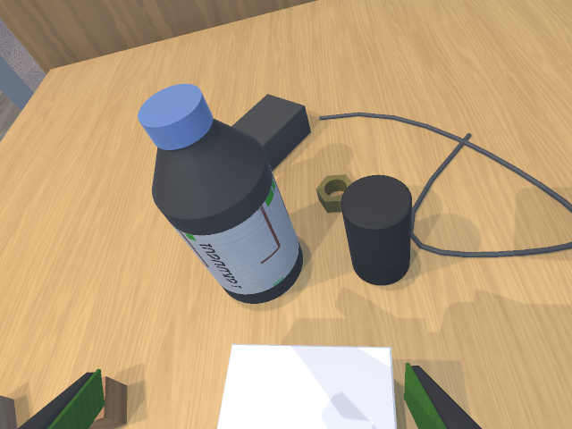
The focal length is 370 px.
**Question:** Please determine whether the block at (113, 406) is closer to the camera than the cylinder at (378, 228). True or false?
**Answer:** False

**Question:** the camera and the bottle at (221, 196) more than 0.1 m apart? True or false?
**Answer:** True

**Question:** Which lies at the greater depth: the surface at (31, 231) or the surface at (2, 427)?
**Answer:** The surface at (31, 231)

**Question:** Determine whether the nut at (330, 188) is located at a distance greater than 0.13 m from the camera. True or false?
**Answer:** True

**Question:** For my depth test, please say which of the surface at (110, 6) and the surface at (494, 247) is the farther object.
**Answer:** The surface at (110, 6)

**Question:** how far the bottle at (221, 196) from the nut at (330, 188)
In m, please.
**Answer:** 0.133 m

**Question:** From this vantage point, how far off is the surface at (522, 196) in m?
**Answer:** 0.254 m

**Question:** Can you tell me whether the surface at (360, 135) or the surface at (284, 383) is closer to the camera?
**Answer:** The surface at (284, 383)

